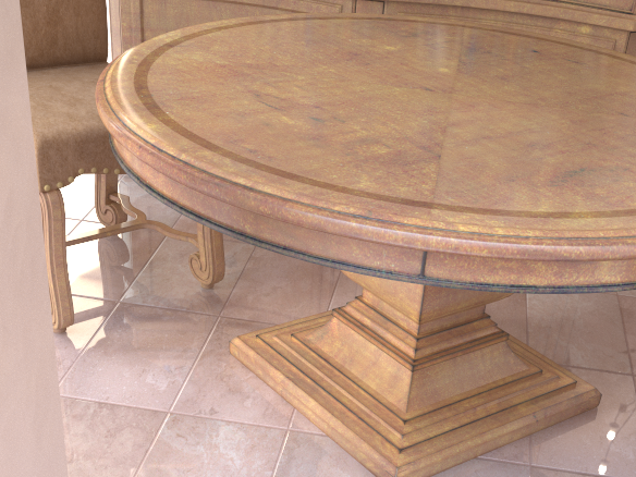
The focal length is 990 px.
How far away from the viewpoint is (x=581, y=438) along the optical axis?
7.76 feet

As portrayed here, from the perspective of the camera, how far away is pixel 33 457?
1.53 metres

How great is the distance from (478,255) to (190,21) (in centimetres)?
234

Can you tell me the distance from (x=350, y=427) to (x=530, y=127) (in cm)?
76

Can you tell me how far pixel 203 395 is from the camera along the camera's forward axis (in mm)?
2430

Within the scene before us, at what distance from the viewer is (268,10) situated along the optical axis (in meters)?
3.64

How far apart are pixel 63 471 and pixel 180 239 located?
4.45 ft

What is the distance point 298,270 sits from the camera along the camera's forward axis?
3.11 meters

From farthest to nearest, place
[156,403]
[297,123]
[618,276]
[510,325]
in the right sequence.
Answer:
1. [510,325]
2. [156,403]
3. [297,123]
4. [618,276]

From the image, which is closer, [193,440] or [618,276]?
[618,276]

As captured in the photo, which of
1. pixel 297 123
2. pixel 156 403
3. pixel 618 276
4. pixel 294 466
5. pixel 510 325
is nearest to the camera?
pixel 618 276

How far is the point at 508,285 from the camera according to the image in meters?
1.64

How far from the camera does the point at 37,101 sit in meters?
2.60

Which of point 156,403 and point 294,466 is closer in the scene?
point 294,466

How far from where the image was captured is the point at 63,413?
2.32 metres

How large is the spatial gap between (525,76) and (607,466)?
0.94 m

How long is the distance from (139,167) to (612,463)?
1271 millimetres

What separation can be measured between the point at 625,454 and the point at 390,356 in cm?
62

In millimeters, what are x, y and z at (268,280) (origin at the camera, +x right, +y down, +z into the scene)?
(-150, 130, 3037)

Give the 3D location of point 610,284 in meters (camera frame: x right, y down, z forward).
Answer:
(0.49, 0.08, 1.67)

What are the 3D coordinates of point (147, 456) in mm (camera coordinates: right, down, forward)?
(-384, 485, 2185)

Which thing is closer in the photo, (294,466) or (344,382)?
(294,466)

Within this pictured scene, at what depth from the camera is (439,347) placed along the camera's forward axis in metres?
2.36
